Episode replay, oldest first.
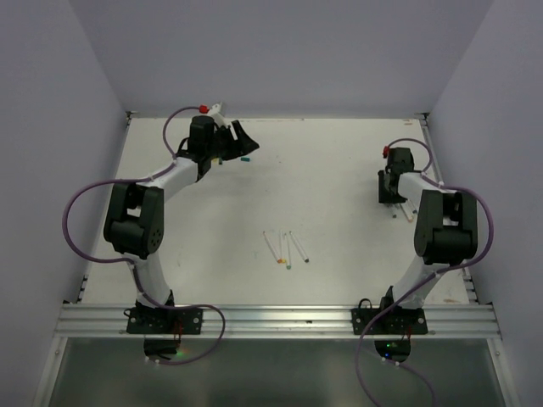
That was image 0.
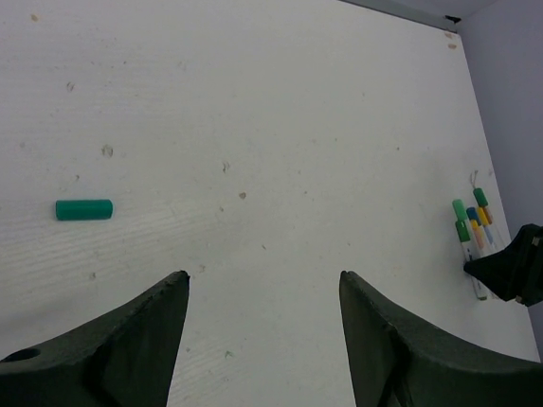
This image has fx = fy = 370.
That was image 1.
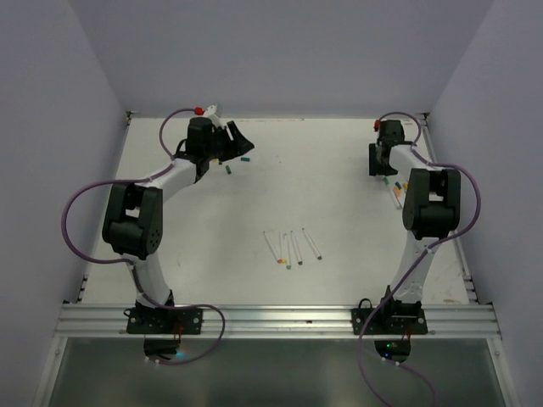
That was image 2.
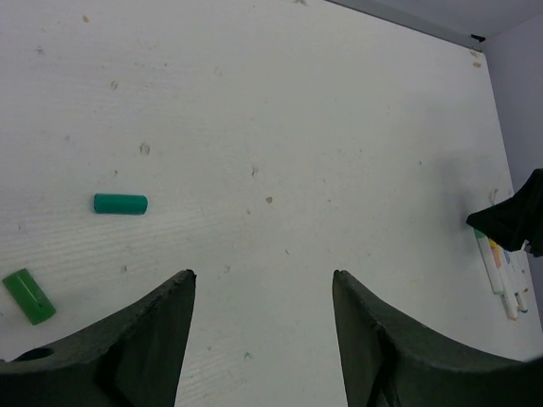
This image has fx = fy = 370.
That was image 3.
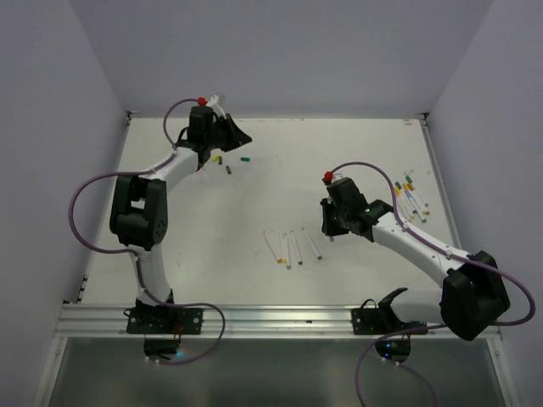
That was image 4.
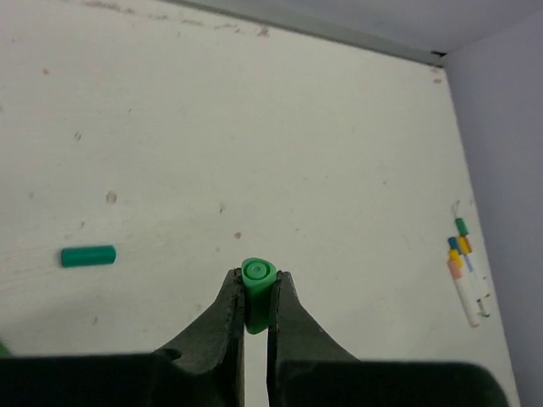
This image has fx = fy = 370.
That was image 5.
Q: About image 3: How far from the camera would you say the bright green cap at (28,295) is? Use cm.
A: 20.2
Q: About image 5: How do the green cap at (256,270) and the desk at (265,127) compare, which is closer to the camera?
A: green cap
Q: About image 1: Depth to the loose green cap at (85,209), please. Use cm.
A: 23.0
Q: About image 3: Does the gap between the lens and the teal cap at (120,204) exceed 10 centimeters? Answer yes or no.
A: yes
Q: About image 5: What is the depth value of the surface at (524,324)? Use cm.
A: 66.4
